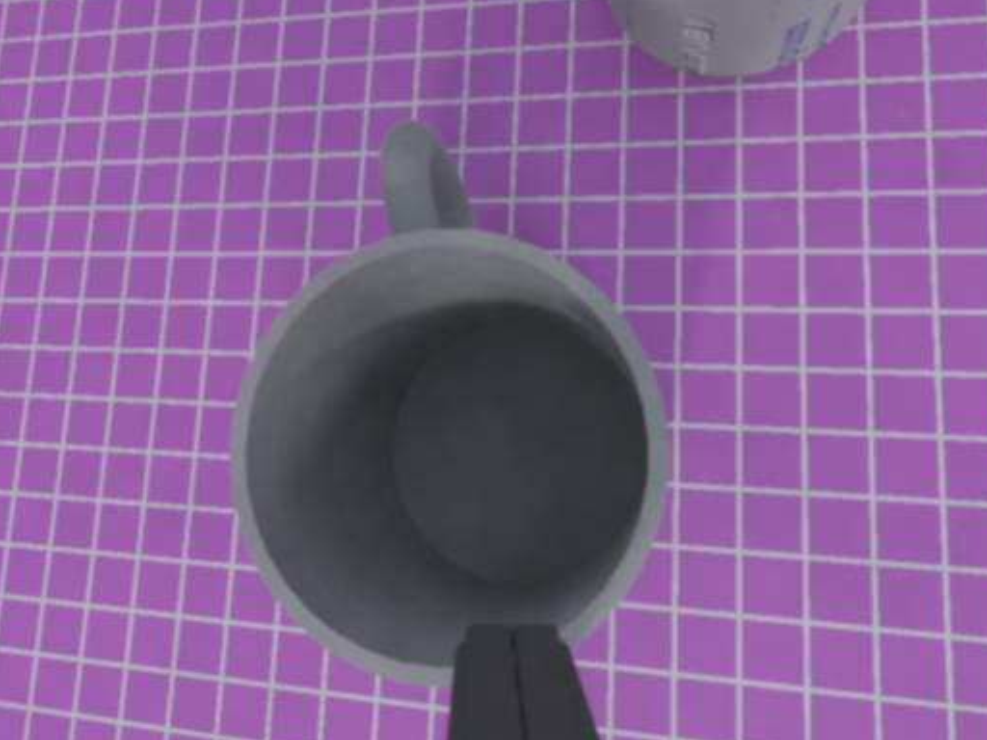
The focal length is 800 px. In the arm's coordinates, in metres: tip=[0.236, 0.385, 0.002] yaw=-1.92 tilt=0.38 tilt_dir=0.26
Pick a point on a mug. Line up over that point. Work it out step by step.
Mug: at (446, 438)
Spot straight below the gripper: (523, 658)
Offset right in the picture ≈ -0.034 m
Offset up in the picture ≈ 0.037 m
Picture right, in the arm's axes = (cos(yaw), sin(yaw)) = (cos(-1.92), sin(-1.92)) = (-0.342, -0.940)
Picture up, in the arm's axes = (-sin(yaw), cos(yaw)) = (0.940, -0.342)
Move = offset right × picture right + offset up × picture up = -0.034 × (-0.342, -0.940) + 0.037 × (0.940, -0.342) = (0.046, 0.019) m
New position = tip + move = (0.236, 0.385) + (0.046, 0.019) = (0.282, 0.404) m
Distance to move = √(0.046² + 0.019²) = 0.050 m
Lined up before the move (within 0.02 m)? 0.050 ≥ 0.02, so no
